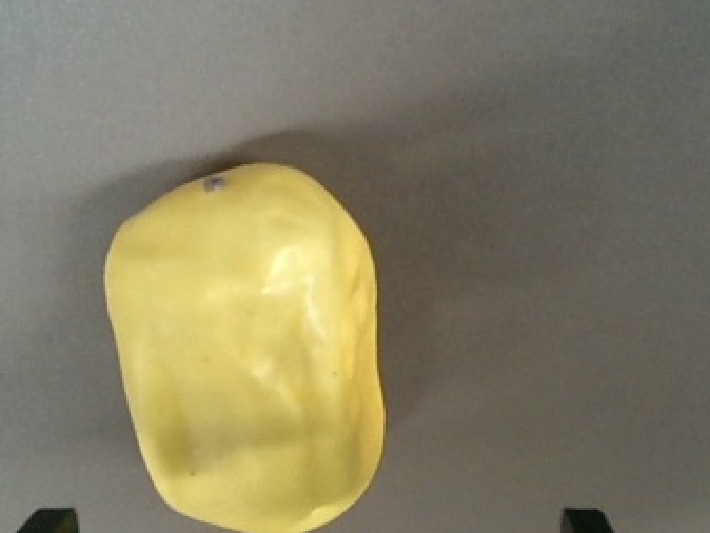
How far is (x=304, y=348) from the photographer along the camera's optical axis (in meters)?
0.16

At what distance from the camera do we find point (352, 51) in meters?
0.17

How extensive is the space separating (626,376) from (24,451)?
6.24 inches

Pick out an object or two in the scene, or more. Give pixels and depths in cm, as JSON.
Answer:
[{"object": "potato", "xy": [249, 348], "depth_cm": 16.1}]

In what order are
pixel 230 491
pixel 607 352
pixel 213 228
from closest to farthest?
pixel 213 228 < pixel 230 491 < pixel 607 352

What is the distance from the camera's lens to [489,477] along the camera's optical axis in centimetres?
22.7

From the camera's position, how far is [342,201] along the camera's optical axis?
18.7 centimetres

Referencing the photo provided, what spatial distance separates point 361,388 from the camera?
0.576ft

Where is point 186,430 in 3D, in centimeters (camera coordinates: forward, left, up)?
(17.1, 3.5, -3.4)

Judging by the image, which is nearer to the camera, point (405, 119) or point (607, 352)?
point (405, 119)

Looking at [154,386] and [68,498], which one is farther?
[68,498]

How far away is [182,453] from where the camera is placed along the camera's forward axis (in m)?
0.17

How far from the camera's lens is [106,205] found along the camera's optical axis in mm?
185

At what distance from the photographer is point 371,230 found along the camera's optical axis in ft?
0.63

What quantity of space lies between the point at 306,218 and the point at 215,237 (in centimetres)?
1.8

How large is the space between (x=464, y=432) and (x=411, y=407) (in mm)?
17

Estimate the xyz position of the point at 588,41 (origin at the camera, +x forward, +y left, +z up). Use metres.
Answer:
(0.174, -0.051, 0.049)

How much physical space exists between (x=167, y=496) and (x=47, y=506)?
5.8cm
